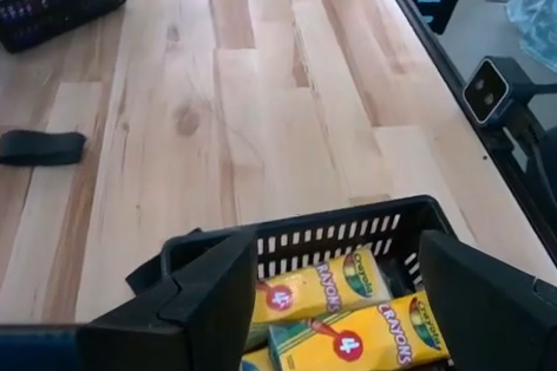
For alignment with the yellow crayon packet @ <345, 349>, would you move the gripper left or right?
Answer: Right
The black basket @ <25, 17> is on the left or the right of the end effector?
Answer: Left
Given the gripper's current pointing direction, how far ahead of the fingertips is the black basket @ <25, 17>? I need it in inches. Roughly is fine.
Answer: 10 inches
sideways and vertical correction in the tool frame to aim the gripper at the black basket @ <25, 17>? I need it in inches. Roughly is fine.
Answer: 10 inches left / 3 inches up
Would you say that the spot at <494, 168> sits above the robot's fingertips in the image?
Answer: Yes
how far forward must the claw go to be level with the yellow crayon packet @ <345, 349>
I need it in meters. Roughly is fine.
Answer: 0.05 meters
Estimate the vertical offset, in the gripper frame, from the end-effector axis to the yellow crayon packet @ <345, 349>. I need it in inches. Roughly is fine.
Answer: 3 inches down
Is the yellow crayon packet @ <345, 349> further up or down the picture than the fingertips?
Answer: Down
